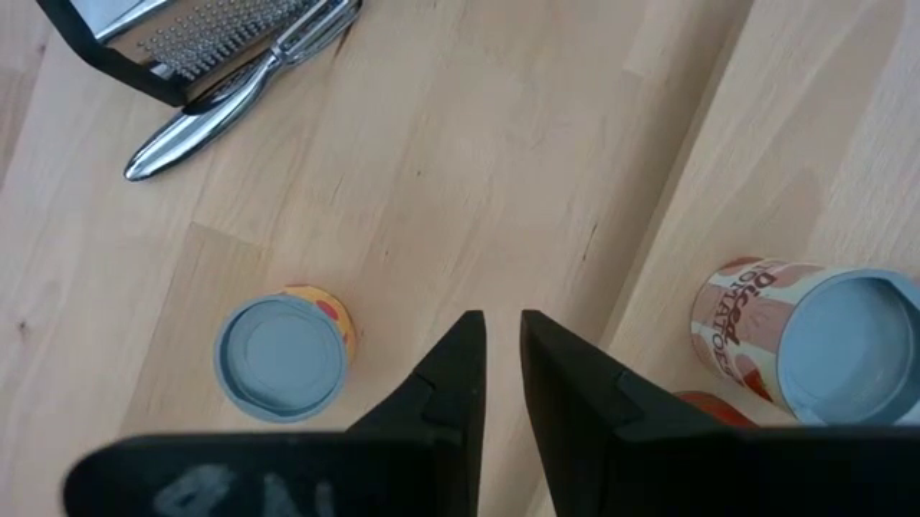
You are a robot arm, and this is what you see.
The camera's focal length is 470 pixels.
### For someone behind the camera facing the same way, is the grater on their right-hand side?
no

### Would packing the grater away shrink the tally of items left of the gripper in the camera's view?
yes

